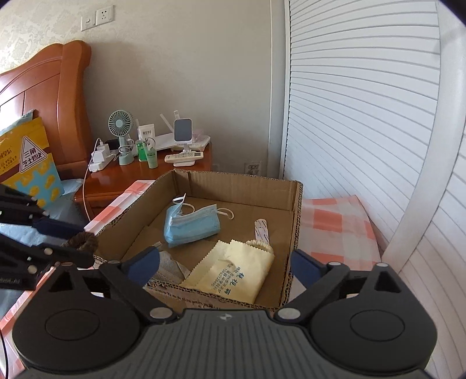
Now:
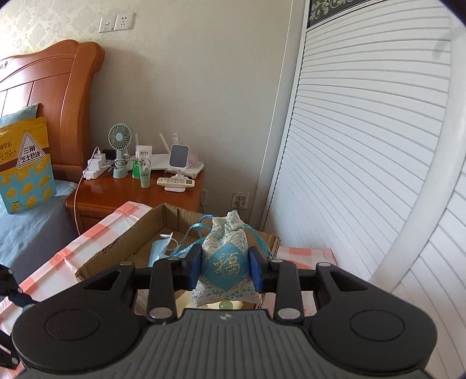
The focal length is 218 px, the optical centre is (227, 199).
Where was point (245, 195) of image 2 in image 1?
[257, 163]
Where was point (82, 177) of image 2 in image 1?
[88, 170]
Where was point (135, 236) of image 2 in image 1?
[146, 206]
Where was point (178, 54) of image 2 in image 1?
[165, 35]
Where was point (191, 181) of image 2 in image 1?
[200, 153]
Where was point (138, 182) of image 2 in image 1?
[145, 164]
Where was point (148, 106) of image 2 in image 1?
[144, 90]
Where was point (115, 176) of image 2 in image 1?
[121, 164]
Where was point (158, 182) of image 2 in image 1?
[166, 160]
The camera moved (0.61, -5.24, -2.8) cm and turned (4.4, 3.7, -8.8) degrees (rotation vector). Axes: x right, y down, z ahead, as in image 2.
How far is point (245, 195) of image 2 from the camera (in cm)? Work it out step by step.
Match in image 1: (257, 163)
Lens distortion: small
Corrected for the turn = (257, 163) rotated by (-4.4, -3.7, 8.8) degrees = (246, 184)
Parallax in y = 184 - 195 = -11 px
Pixels from centre = 184 - 199 = -15 px
Depth = (focal length * move down - pixels from centre * move ahead) / parallax = (218 * (-5.24) - (-15) * (-2.8)) / (-11) = (-1142.32 - 42) / (-11) = -1184.32 / (-11) = 107.7 cm
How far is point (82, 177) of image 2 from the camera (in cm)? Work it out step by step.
Match in image 1: (88, 170)
Lens distortion: too large to triangulate
Estimated depth ≈ 72.7 cm
